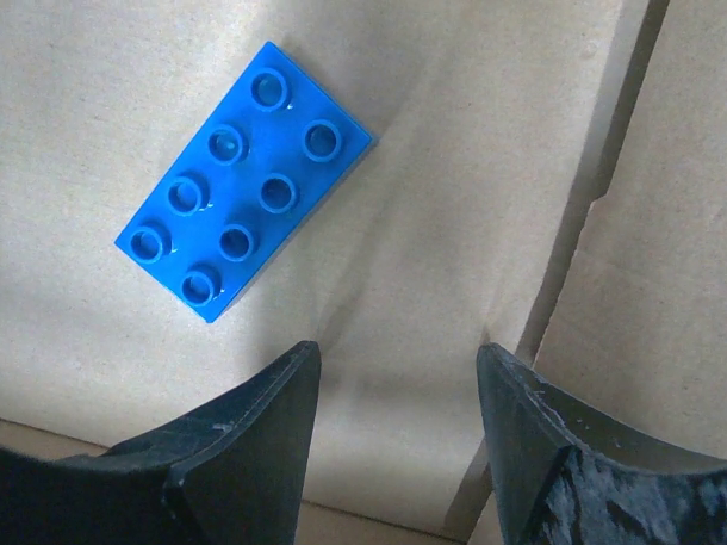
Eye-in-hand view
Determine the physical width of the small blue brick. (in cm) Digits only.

3.3

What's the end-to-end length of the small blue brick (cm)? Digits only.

6.6

